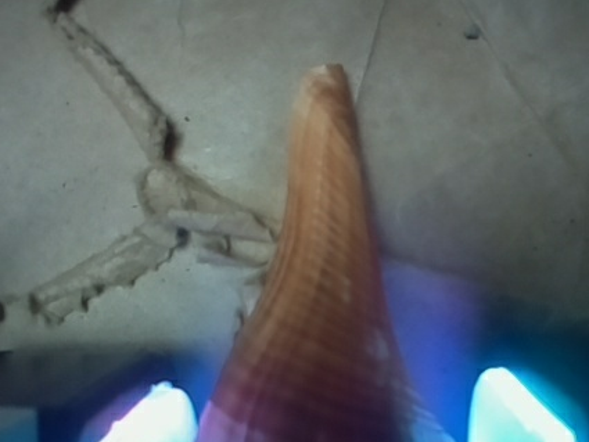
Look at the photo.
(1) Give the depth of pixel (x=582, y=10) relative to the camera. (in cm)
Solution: Depth: 6cm.
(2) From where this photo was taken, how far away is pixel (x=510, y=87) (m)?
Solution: That's 0.07m.
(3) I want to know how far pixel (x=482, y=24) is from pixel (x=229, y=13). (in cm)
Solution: It's about 4cm.
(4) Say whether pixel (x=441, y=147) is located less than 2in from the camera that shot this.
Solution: no
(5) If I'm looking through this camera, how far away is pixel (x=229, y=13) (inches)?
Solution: Somewhere near 3in.
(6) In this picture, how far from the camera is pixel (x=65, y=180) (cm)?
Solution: Somewhere near 7cm.
